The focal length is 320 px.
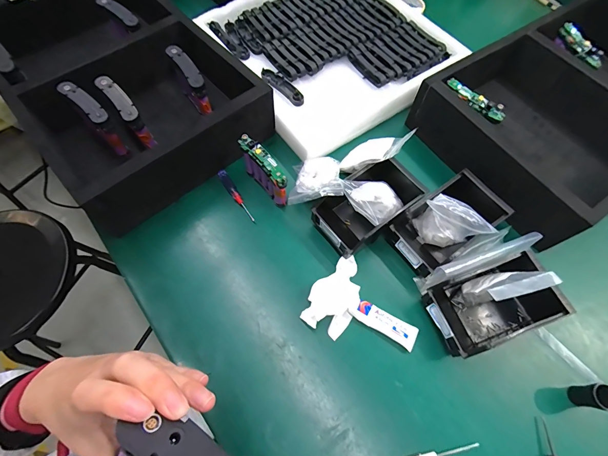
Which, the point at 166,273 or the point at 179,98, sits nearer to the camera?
the point at 166,273

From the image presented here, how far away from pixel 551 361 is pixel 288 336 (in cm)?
41.3

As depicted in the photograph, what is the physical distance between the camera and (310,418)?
0.444 metres

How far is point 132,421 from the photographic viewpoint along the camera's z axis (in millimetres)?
168

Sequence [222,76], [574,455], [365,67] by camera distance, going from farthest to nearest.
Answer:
[365,67]
[222,76]
[574,455]

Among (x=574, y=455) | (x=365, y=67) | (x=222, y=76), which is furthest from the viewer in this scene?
(x=365, y=67)

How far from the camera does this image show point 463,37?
1113 millimetres

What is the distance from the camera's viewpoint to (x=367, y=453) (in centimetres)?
42.9

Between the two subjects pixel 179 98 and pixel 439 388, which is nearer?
pixel 439 388

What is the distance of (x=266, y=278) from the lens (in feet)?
1.794

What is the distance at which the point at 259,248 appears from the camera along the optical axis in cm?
57.5

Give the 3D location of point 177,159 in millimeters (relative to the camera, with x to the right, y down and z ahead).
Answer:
(-212, -115, 535)

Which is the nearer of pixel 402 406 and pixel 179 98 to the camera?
pixel 402 406

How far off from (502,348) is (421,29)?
718 mm

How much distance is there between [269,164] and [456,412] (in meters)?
0.464

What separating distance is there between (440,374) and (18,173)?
2378mm

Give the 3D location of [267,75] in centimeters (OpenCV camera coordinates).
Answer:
(-8.0, -34.1, 70.9)

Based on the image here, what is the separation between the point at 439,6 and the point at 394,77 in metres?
0.563

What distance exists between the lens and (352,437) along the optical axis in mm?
437

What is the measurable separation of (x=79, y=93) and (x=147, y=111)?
0.140 meters

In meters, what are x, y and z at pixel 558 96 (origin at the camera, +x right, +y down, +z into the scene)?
(0.533, -0.275, 0.667)

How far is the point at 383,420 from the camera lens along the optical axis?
0.447 metres

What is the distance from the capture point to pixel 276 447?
42.7 centimetres
